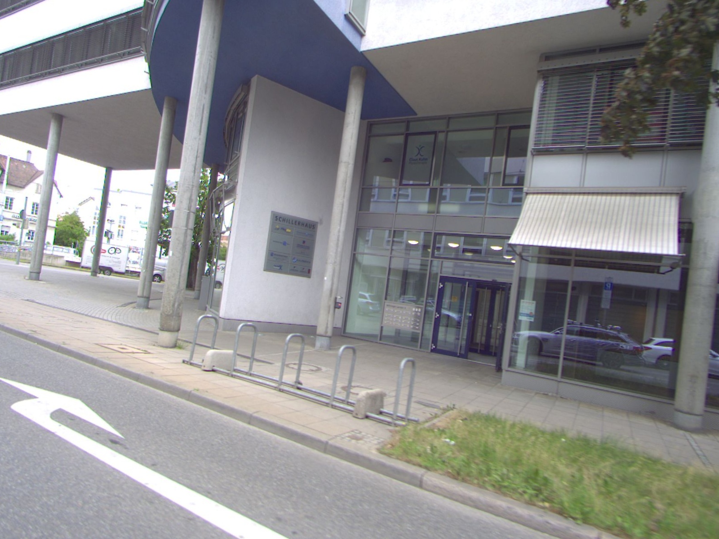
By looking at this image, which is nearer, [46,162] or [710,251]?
[710,251]

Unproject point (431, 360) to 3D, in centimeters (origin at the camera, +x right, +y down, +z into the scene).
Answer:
(189, 233, 1166)

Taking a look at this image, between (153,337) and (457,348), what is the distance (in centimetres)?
980

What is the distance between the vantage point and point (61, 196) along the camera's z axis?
67056 mm

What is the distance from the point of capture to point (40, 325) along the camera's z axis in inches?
334

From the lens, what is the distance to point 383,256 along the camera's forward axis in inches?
565

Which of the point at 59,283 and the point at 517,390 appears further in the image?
the point at 59,283

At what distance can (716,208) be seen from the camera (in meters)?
7.61

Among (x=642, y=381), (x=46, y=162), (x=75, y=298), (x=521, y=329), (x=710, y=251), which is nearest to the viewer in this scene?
(x=710, y=251)

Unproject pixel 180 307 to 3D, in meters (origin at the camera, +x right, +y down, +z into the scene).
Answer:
(-3.51, 0.72, 8.62)

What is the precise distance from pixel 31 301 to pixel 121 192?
53195 millimetres

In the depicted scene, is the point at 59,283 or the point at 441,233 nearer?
the point at 441,233

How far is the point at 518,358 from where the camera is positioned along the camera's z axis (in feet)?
32.9

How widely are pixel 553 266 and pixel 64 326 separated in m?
11.7

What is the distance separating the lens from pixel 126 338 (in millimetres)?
8741

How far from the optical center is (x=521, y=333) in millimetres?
10046

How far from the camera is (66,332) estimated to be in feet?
26.9

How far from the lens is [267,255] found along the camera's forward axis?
13006 mm

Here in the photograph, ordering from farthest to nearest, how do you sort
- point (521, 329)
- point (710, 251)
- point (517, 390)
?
point (521, 329) > point (517, 390) > point (710, 251)

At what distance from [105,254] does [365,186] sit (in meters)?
27.2

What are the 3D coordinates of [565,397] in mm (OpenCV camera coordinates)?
(4135, 2482, 8931)

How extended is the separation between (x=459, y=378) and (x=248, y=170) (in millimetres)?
7878

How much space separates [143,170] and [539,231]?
2614 cm
